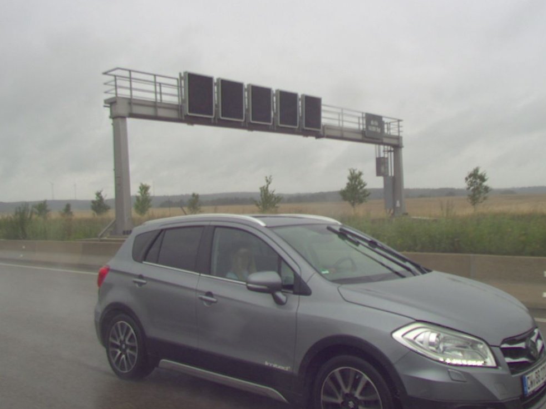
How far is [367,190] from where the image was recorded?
42476mm

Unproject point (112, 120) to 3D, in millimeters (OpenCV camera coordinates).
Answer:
(-5664, -2873, 19619)

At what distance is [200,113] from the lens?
21824mm

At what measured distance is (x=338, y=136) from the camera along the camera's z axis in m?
29.0

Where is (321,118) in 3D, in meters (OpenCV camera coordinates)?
(2.39, -4.14, 27.39)

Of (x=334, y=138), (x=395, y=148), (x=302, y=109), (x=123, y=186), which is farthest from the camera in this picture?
(x=395, y=148)

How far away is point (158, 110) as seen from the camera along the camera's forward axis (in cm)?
2046

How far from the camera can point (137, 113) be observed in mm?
19731

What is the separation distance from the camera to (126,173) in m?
19.3

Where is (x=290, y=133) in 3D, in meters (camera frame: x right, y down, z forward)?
(0.82, -3.19, 25.71)

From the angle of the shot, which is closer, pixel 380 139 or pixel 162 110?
pixel 162 110

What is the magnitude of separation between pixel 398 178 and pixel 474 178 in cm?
645

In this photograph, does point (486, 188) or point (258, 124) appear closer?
point (258, 124)

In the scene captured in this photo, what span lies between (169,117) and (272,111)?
5.48 m

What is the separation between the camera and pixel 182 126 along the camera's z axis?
21.8m

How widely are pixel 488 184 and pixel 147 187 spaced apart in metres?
39.3

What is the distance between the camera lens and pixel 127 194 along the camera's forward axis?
762 inches

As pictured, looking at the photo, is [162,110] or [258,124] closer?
[162,110]

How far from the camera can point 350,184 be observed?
4348 cm

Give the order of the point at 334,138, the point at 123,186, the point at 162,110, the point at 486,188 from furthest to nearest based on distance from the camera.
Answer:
the point at 486,188 → the point at 334,138 → the point at 162,110 → the point at 123,186

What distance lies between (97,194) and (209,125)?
5224 cm

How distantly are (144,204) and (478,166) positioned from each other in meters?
38.5

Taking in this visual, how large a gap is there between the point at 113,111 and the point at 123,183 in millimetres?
2483
